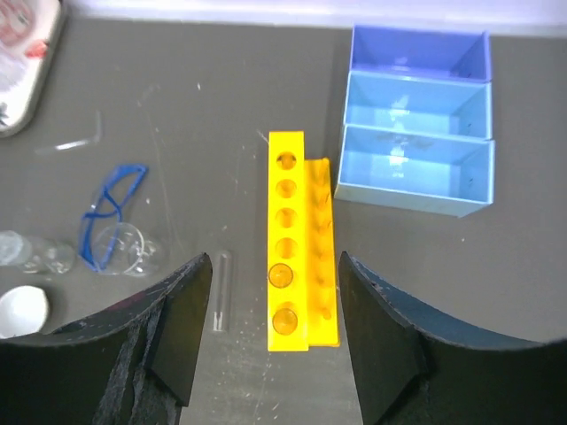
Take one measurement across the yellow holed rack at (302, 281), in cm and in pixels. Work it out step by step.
True span ≈ 22.5 cm
Edge pixels: (303, 134), (303, 351)
Span in the image = 351 − 134 = 217 px
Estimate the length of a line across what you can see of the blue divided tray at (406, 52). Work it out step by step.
True span ≈ 17.1 cm
Edge pixels: (352, 50), (489, 58)
Span in the image = √((489 − 352)² + (58 − 50)²) = 137 px
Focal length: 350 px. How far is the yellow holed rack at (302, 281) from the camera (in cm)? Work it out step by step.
Depth = focal length × true span ÷ span in the image = 350 × 22.5 ÷ 217 = 36.3 cm
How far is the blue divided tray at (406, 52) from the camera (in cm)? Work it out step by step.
Depth = focal length × true span ÷ span in the image = 350 × 17.1 ÷ 137 = 43.7 cm
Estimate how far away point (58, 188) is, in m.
0.48
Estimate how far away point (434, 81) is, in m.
0.42
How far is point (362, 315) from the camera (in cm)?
10.9
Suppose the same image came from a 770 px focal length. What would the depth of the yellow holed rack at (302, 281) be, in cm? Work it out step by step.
Depth = focal length × true span ÷ span in the image = 770 × 22.5 ÷ 217 = 79.8 cm
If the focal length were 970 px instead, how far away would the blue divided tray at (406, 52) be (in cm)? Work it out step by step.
Depth = focal length × true span ÷ span in the image = 970 × 17.1 ÷ 137 = 121.1 cm
